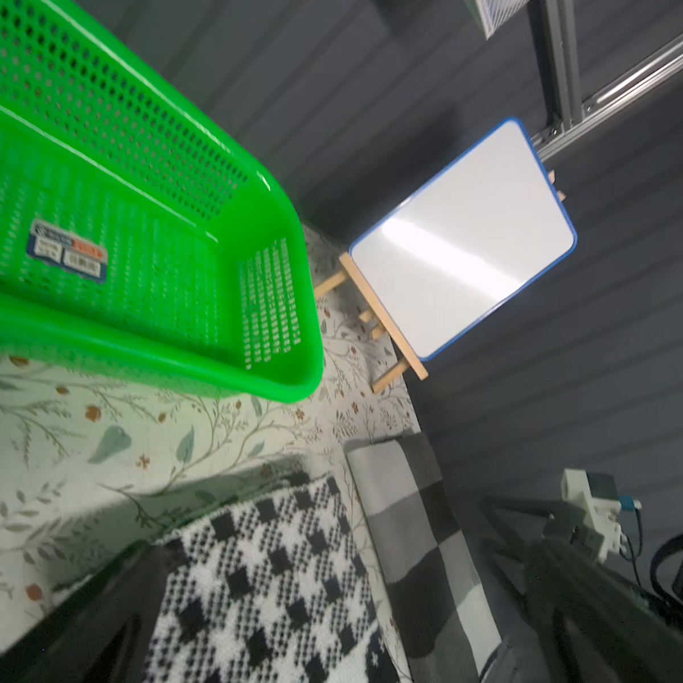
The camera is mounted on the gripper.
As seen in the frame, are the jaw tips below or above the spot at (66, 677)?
above
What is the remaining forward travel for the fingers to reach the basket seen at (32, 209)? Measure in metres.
about 0.242 m
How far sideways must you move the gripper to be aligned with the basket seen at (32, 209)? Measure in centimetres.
left 23.6 cm
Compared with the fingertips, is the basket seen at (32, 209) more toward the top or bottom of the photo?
top
